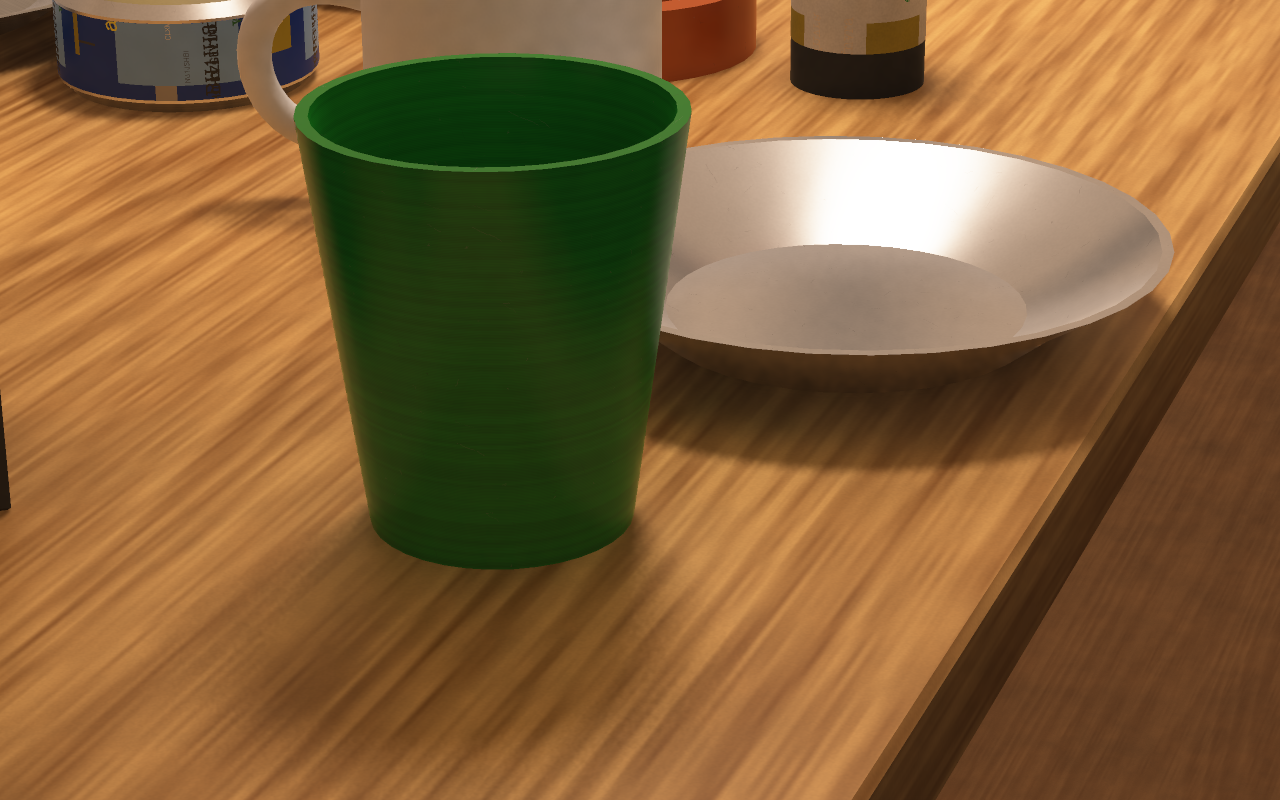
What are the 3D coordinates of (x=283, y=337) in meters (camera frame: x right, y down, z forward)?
(-0.092, -0.016, 0.783)

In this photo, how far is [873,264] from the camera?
82.0cm

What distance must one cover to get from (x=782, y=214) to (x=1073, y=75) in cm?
19.4

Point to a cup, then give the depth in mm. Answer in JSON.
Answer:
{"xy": [496, 292], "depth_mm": 622}

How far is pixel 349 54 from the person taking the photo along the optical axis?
3.352 ft

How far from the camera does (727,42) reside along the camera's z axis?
1.001 m

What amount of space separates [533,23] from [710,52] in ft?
0.606

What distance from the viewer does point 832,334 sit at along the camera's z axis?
77.2 centimetres

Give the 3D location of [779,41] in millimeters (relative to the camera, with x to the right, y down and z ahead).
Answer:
(48, -122, 1034)

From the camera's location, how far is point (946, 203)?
0.839m

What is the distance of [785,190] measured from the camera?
33.33 inches

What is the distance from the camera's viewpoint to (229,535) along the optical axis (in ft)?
2.207

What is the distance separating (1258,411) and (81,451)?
2.015 meters

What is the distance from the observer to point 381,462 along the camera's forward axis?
0.656 m

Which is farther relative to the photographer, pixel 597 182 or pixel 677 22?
pixel 677 22

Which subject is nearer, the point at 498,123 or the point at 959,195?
the point at 498,123

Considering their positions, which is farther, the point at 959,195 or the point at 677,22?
the point at 677,22

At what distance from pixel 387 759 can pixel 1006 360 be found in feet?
0.762
